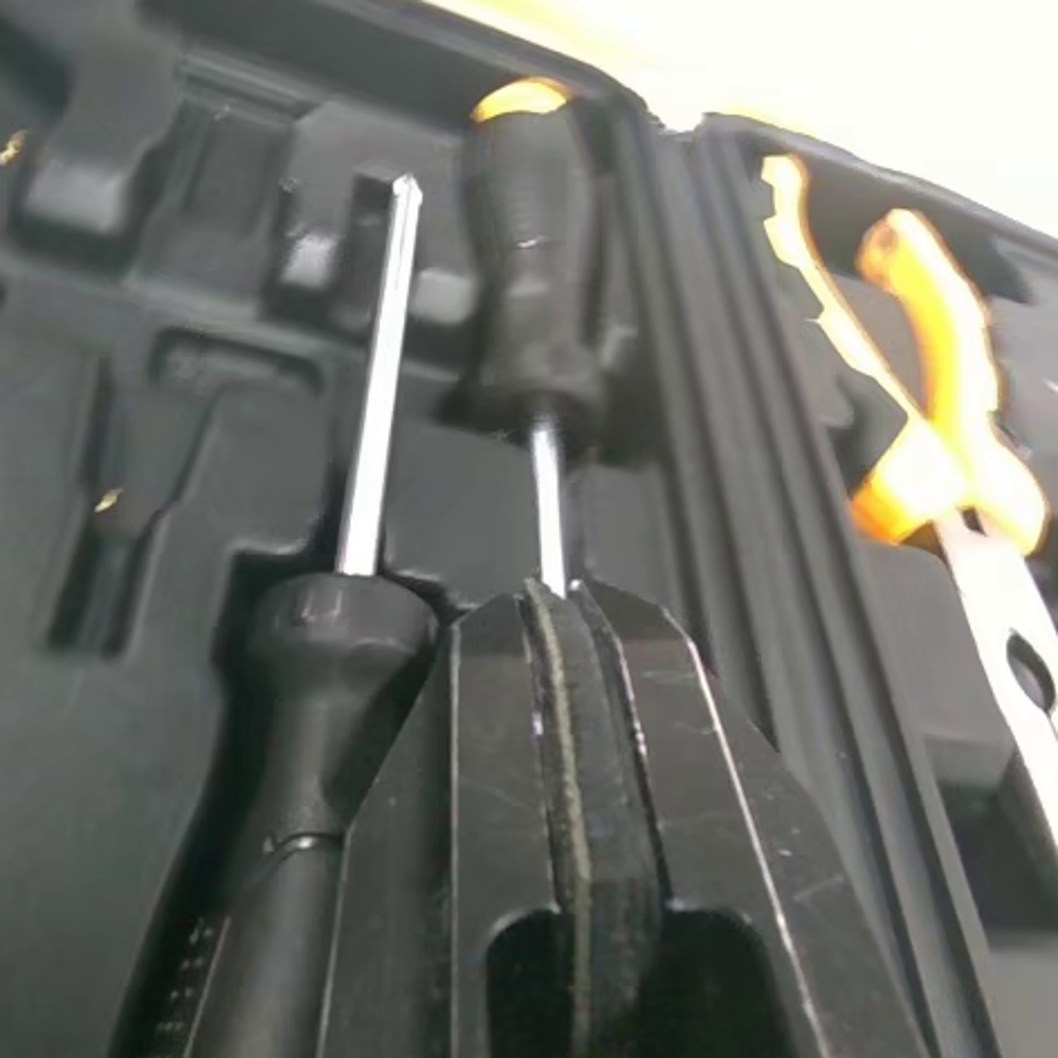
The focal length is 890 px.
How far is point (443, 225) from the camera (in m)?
0.149
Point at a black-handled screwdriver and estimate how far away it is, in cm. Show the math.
Position in the image: (338, 643)
Endpoints: (256, 607), (425, 655)
Size in the image = √((425 - 256)² + (655 - 607)²) = 176 px
Actual size ≈ 2.0 cm
Distance = focal length × actual size / size in the image = 890 × 2.0 / 176 = 10.1 cm
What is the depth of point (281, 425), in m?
0.112
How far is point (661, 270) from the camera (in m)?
0.154
